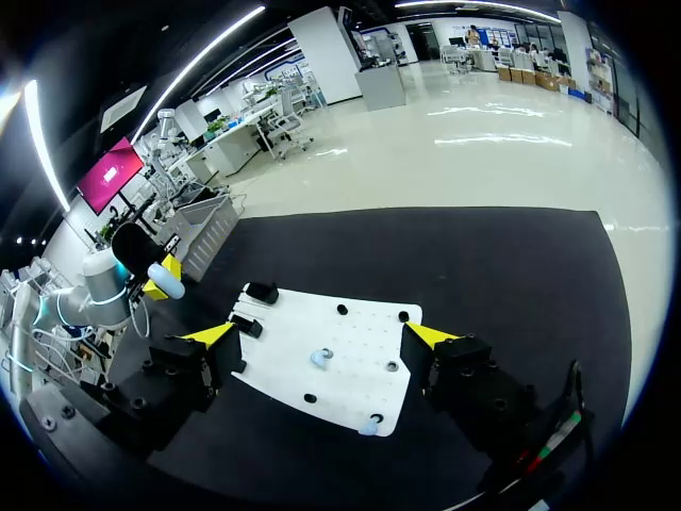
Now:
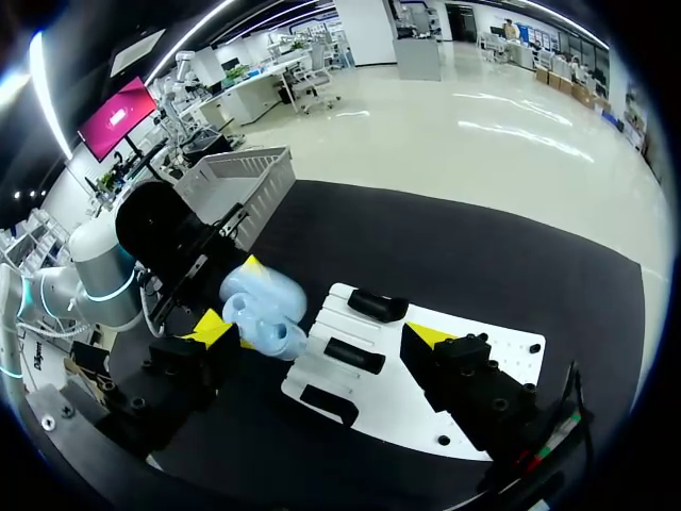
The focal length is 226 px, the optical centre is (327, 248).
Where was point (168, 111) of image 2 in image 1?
[156, 166]
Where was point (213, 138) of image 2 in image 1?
[198, 191]
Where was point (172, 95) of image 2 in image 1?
[158, 151]
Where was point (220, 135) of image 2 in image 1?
[204, 187]
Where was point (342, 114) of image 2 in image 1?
[318, 154]
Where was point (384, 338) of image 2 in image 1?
[272, 316]
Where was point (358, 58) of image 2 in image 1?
[328, 96]
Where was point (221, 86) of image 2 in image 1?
[204, 140]
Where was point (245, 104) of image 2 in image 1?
[227, 156]
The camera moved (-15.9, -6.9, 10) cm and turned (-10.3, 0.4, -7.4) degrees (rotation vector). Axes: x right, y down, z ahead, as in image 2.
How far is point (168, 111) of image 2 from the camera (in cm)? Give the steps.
In image 1: (156, 166)
Lens distortion: too large to triangulate
Estimated depth ≈ 176.2 cm
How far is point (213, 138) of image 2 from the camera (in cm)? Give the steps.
In image 1: (198, 191)
Lens distortion: too large to triangulate
Estimated depth ≈ 173.2 cm
